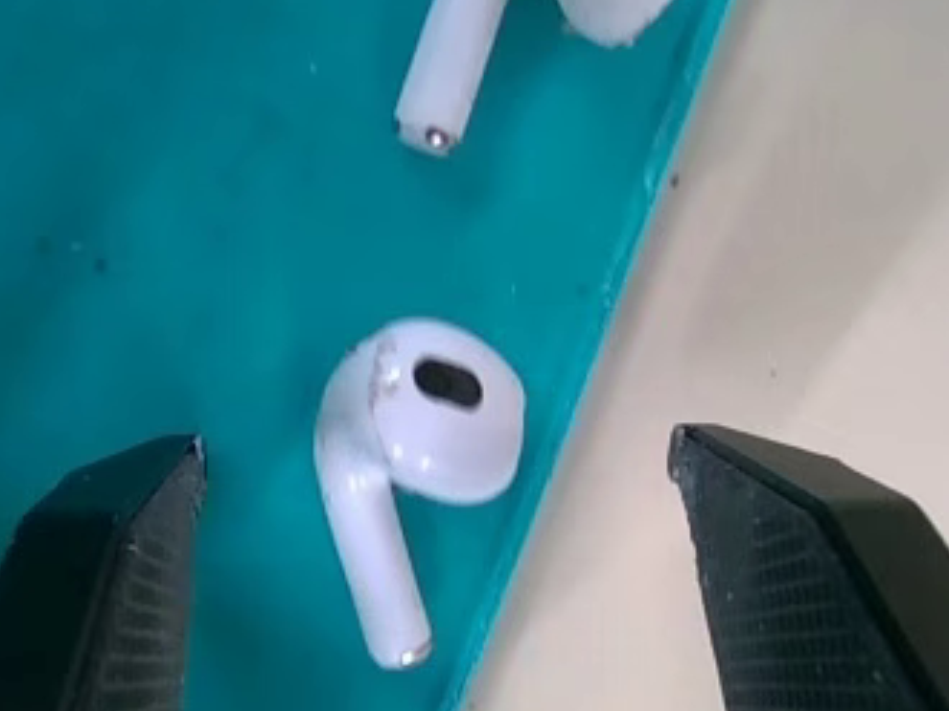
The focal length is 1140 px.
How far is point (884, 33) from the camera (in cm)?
12.6
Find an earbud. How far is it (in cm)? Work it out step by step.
Location: (421, 404)
Edges: (349, 580), (467, 331)
Size in the image = √((467 − 349)² + (580 − 331)²) = 276 px
Actual size ≈ 2.8 cm
Distance from the camera = focal length × actual size / size in the image = 1140 × 2.8 / 276 = 11.6 cm
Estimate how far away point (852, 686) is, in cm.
7.0
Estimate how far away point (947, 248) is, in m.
0.131
